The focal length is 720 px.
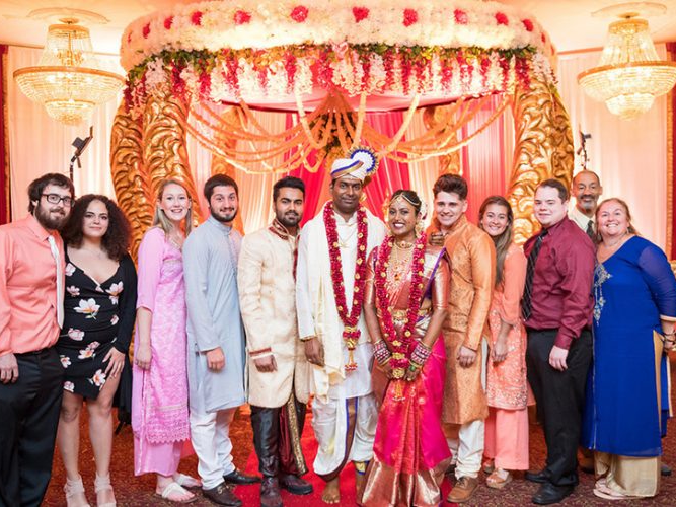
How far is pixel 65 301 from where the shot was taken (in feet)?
10.7

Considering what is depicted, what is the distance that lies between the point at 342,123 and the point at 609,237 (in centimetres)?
368

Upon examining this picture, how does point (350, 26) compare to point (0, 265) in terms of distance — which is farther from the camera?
point (350, 26)

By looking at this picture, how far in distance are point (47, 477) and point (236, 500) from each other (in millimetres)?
888

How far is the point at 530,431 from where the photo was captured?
4.79 m

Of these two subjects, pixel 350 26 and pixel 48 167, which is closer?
pixel 350 26

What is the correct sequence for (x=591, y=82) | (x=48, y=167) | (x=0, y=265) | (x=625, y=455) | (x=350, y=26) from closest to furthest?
(x=0, y=265), (x=625, y=455), (x=350, y=26), (x=591, y=82), (x=48, y=167)

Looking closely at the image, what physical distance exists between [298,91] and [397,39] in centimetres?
87

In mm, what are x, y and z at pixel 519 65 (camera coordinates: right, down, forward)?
(1451, -1504, 5763)

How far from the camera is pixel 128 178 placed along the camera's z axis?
627 cm

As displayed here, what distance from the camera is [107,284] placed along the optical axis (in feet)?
10.9

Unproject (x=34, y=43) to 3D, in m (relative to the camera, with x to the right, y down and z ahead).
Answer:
(-3.52, -2.44, 8.33)

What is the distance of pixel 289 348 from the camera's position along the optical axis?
359cm

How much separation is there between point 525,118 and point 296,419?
133 inches

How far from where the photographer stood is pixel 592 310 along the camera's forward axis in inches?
140

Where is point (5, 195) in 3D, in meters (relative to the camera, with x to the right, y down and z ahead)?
(-3.86, -0.68, 8.33)

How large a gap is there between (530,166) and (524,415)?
2591 mm

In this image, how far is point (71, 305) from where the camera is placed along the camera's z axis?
3254mm

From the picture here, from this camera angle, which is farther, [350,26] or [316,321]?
[350,26]

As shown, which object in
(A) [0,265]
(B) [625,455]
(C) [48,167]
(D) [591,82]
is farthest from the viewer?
(C) [48,167]

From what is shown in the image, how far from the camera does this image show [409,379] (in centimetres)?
338

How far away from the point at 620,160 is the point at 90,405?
7.56 meters

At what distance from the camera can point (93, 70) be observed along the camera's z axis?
22.1ft
